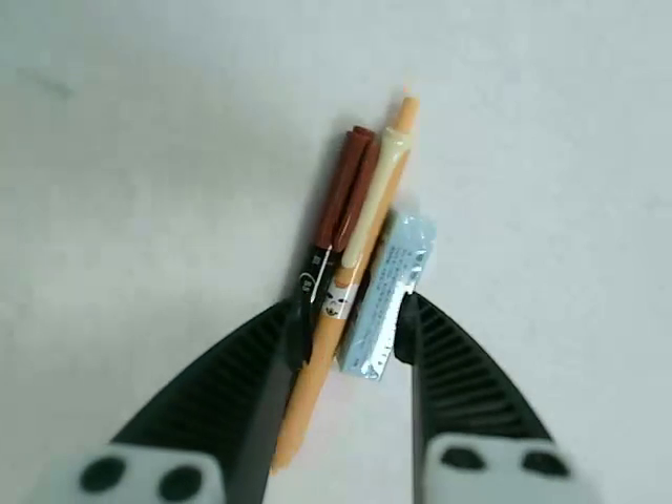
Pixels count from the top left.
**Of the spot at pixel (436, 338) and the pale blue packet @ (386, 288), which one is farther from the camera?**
The pale blue packet @ (386, 288).

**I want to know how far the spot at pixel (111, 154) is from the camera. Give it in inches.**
6.1 in.

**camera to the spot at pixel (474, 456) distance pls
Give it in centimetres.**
7.8 cm.

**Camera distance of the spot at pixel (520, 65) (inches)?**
6.7 in.

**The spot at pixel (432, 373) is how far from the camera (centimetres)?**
10.3 cm.

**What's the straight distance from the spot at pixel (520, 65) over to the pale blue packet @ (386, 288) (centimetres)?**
9.2 cm.

